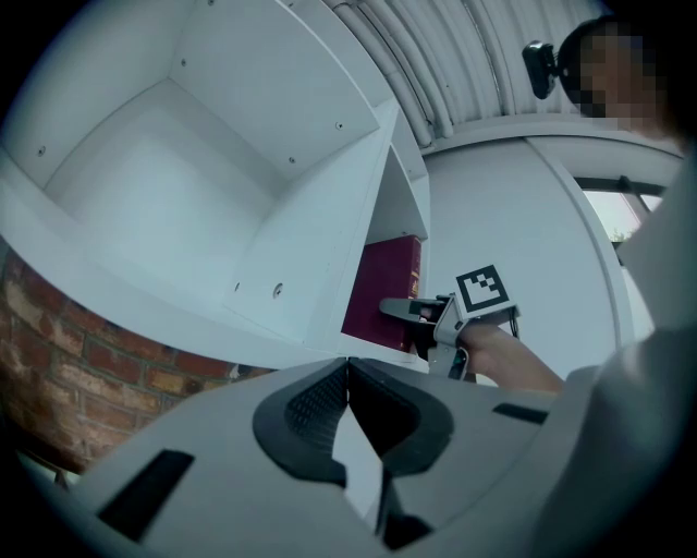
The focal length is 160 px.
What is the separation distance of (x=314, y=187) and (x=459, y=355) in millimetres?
298

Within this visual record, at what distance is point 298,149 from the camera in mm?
262

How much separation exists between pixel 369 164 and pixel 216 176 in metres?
0.270

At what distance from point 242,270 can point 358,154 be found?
0.792 feet

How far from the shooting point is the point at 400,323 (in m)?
0.253

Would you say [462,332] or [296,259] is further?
[462,332]

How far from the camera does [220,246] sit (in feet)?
0.779

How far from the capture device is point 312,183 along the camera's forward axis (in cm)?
23.3

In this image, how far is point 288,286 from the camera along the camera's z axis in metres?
0.132

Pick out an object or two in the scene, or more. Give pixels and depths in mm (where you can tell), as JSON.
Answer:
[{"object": "brick wall", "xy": [65, 371]}, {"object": "book", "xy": [384, 293], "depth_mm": 298}]

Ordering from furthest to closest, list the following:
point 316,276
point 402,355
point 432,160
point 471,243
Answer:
point 432,160, point 471,243, point 402,355, point 316,276

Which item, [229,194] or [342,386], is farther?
[229,194]

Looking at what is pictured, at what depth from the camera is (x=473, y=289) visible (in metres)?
0.169

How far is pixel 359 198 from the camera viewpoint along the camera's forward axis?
5.70 inches

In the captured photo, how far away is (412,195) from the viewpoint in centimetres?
30.0

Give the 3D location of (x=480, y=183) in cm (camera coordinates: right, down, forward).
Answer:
(77.4, -55.4, 72.7)

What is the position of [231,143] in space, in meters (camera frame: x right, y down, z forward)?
(-0.230, -0.266, 0.228)

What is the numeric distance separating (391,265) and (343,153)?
0.217 m
